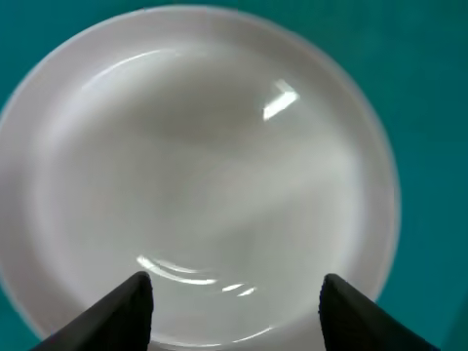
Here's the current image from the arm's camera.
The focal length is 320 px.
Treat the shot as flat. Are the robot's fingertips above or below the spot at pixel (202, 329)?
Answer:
Above
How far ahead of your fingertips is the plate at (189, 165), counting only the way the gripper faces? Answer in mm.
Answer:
74 millimeters
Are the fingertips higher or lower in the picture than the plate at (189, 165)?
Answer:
Lower
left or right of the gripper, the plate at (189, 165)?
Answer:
Left
